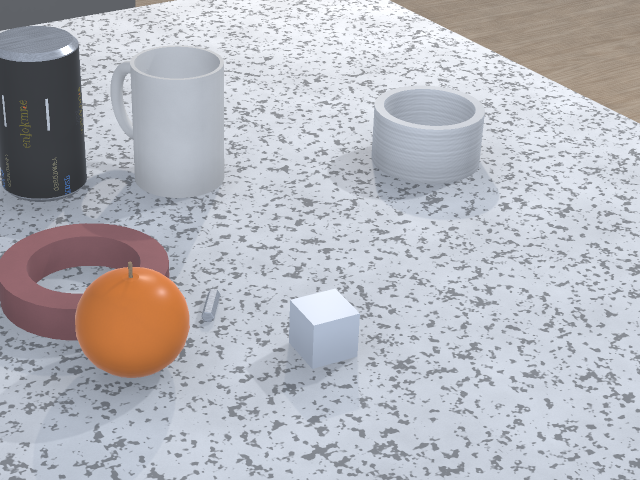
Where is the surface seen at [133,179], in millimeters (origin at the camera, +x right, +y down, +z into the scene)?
(-150, -49, 1027)

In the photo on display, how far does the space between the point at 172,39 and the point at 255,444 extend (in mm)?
660

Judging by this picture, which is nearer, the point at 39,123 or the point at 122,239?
the point at 122,239

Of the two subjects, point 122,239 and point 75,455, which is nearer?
point 75,455

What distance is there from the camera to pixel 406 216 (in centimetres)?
98.8

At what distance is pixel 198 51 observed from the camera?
1.012 metres

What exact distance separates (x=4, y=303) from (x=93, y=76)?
0.418 meters

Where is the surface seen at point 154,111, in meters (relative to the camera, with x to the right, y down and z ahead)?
(-0.126, -0.098, 0.969)

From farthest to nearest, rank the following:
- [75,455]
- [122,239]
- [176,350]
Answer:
[122,239] → [176,350] → [75,455]

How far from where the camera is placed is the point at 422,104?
1095 millimetres

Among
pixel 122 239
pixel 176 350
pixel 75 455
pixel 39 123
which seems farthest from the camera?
pixel 39 123

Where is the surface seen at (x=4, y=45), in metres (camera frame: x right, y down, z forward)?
(-0.232, -0.143, 0.940)

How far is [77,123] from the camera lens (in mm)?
975

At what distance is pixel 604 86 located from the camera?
9.555ft

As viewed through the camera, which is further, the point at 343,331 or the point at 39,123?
the point at 39,123

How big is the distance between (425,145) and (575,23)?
2.375 meters

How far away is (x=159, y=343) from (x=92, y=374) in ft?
0.197

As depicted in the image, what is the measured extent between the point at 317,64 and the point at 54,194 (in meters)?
0.367

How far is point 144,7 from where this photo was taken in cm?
138.5

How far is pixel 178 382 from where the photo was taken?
78.9 centimetres

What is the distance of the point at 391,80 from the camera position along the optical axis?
122.8 cm

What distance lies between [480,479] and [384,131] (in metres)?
0.391

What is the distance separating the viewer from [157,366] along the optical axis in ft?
2.532
